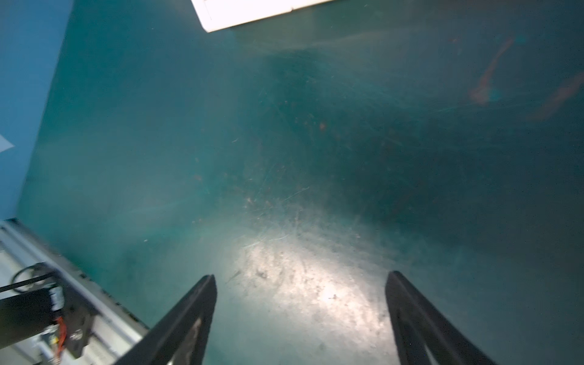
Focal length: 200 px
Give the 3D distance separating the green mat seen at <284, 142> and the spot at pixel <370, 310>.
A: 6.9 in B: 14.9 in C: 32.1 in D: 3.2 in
A
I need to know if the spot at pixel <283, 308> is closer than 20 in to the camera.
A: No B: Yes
B
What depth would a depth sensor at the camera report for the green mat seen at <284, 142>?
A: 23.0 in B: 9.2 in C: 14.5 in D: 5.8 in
B
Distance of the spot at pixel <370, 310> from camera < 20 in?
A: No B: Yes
B
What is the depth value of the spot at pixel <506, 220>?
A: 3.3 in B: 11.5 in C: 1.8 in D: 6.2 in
D
